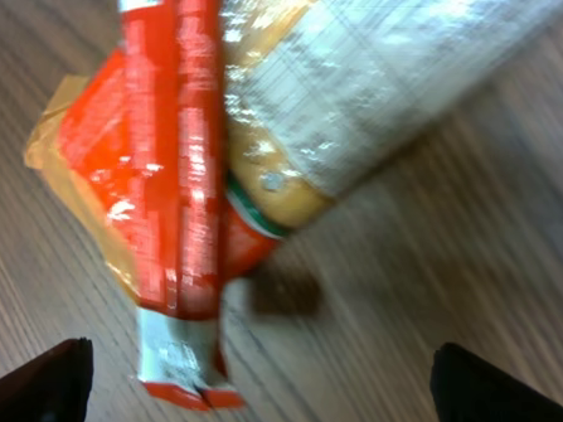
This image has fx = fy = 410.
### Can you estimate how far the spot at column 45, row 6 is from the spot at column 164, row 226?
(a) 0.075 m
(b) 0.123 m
(b) 0.123 m

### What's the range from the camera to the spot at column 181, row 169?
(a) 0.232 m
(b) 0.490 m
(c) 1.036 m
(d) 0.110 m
(d) 0.110 m

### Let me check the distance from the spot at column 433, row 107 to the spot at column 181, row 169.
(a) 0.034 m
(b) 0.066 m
(b) 0.066 m

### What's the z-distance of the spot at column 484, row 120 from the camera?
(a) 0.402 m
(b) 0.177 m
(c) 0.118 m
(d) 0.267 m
(c) 0.118 m

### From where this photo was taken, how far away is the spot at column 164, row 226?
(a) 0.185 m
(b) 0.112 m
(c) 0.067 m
(b) 0.112 m

